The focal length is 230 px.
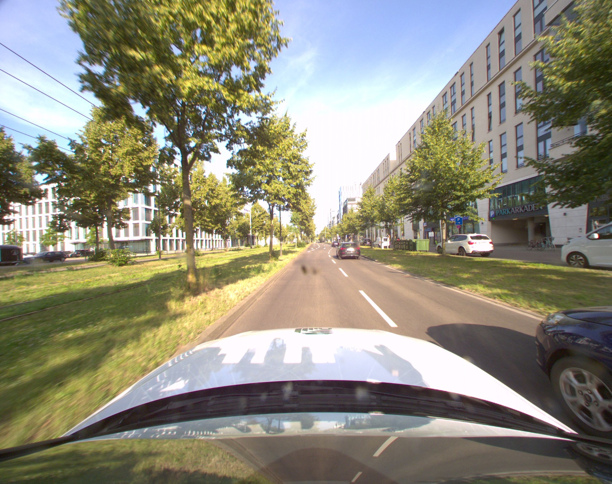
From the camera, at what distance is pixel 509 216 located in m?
25.8

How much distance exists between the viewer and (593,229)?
8.77 m

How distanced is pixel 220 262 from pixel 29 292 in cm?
974

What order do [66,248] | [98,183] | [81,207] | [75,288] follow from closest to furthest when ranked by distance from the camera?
[75,288], [98,183], [81,207], [66,248]

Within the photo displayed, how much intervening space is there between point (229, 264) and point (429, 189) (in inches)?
544

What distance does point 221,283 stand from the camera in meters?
7.69

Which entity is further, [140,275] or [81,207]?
[81,207]

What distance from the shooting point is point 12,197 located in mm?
17499

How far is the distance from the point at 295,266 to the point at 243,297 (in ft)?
26.8

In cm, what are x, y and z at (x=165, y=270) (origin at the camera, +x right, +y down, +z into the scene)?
(-794, 163, 1259)

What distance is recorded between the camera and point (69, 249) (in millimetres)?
56286

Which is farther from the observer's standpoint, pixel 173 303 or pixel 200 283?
pixel 200 283

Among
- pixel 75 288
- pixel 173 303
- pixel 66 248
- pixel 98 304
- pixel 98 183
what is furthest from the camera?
pixel 66 248

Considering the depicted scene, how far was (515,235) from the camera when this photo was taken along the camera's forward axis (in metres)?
29.2

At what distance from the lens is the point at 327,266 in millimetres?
14018

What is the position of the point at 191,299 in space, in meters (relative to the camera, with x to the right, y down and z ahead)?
(-2.75, 1.34, 5.30)

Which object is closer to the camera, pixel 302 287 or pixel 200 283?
pixel 200 283

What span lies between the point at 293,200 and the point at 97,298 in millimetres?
10524

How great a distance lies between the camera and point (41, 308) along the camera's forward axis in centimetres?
539

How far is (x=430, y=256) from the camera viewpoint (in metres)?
16.3

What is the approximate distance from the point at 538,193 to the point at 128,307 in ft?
42.9

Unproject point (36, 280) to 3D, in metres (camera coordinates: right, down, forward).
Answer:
(-12.40, 1.77, 10.36)

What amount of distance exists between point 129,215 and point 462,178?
113 feet
